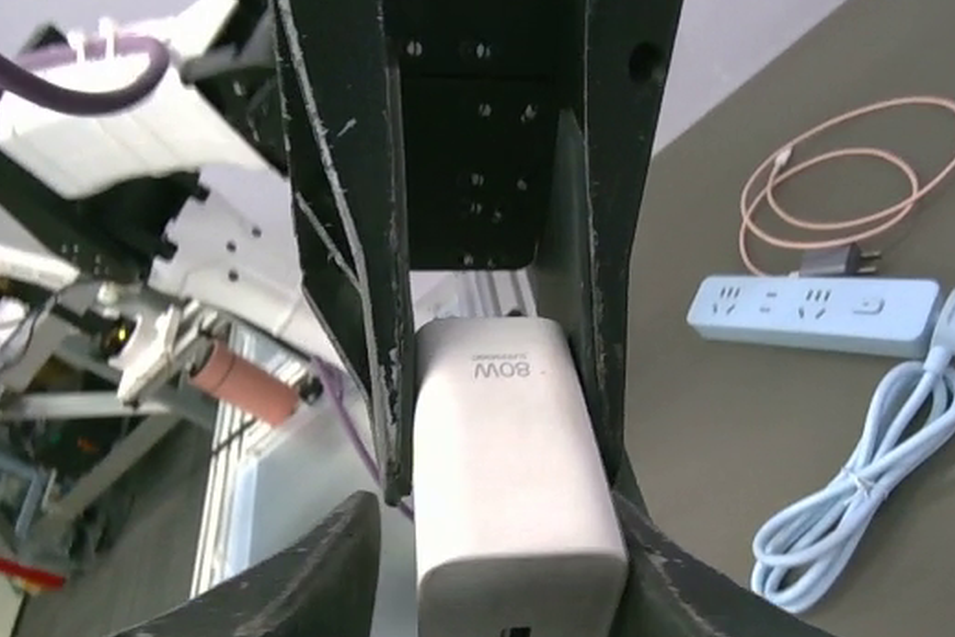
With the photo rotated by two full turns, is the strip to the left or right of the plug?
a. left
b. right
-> b. right
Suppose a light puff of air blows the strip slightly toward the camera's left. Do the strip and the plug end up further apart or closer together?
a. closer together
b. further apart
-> a. closer together
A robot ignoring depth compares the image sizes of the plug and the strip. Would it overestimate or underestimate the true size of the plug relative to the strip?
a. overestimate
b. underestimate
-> a. overestimate
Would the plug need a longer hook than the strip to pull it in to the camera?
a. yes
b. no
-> b. no
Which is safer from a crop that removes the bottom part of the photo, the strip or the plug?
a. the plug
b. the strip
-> b. the strip
